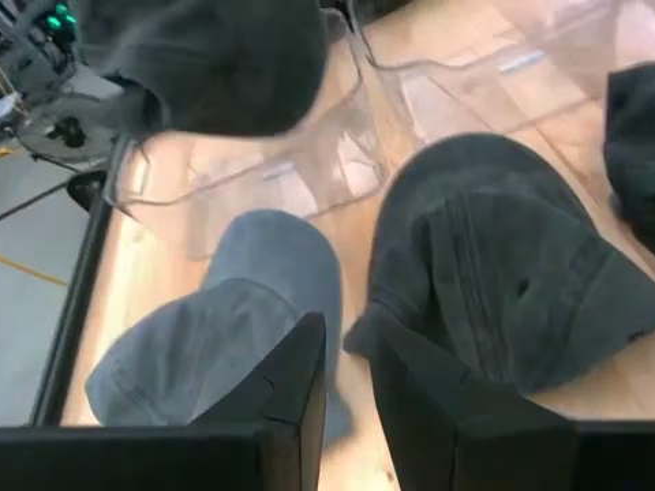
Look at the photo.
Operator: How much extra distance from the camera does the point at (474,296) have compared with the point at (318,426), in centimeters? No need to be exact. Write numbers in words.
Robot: nineteen centimetres
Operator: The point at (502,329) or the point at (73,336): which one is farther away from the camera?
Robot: the point at (73,336)
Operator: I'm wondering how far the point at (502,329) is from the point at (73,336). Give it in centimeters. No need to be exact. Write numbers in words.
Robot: forty-two centimetres
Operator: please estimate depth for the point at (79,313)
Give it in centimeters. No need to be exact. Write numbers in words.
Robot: forty-seven centimetres
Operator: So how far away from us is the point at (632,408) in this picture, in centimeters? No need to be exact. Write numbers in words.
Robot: twenty-four centimetres
